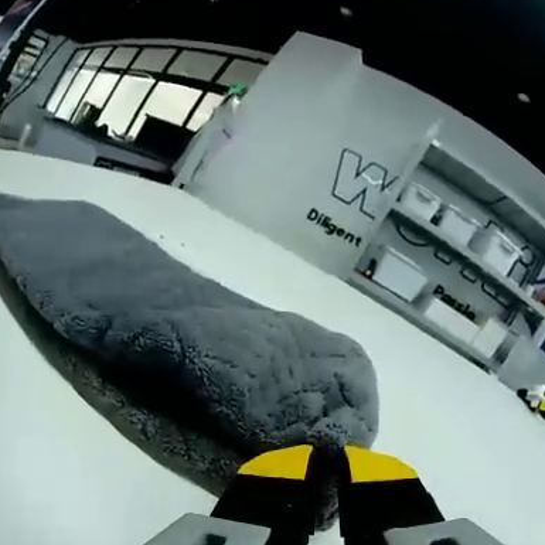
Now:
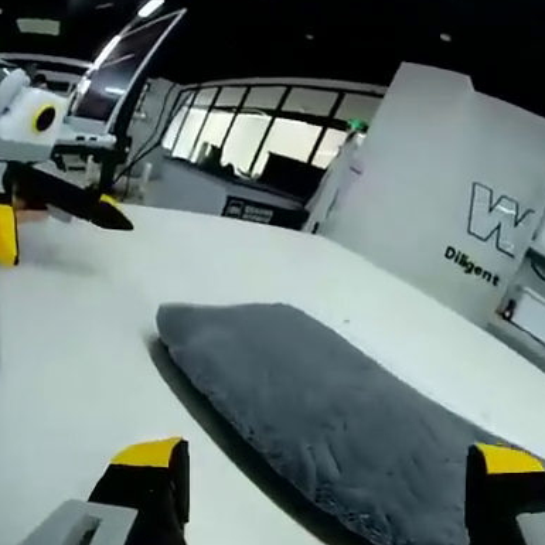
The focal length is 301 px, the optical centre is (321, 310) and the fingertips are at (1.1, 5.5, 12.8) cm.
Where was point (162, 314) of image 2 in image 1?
out of view
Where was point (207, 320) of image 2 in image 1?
[13, 205]
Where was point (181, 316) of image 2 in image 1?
out of view
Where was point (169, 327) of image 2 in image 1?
out of view
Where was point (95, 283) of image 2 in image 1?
out of view
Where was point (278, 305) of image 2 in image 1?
[80, 201]
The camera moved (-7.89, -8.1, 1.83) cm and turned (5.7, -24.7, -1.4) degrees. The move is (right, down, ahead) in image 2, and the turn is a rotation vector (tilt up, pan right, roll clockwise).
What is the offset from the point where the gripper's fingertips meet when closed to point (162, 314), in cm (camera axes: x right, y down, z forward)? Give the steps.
Same point in image 1: out of view, so can't triangulate
Depth ~ 20.6 cm
Right of the camera ~ -12.1 cm
Down from the camera ~ 0.3 cm
From the fingertips = (right, down, depth) - fingertips = (-12.1, 0.3, 20.6) - (1.1, 5.5, 12.8) = (-13.2, -5.2, 7.8) cm
Between the fingers? no
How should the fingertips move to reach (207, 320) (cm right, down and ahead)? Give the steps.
Same point in image 1: (13, 205)
Lens distortion: too large to triangulate
Depth ~ 22.4 cm
Right of the camera ~ -8.9 cm
Down from the camera ~ 0.8 cm
From the fingertips = (right, down, depth) - fingertips = (-8.9, 0.8, 22.4) - (1.1, 5.5, 12.8) = (-10.0, -4.7, 9.6) cm
Between the fingers? no
